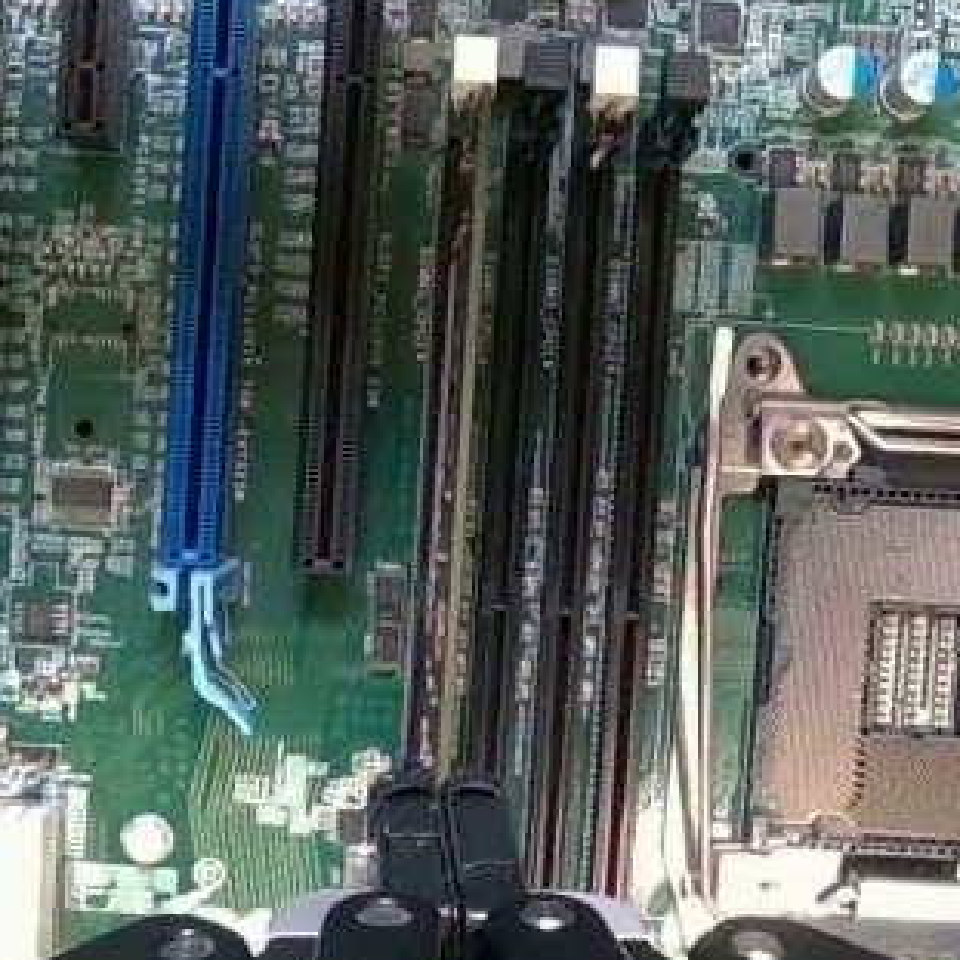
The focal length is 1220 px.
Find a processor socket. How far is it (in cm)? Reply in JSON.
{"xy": [918, 649], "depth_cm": 19.2}
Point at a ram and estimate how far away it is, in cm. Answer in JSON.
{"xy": [442, 495], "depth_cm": 19.2}
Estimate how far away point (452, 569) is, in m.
0.193
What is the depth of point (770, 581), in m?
0.192
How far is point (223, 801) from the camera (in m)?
0.196
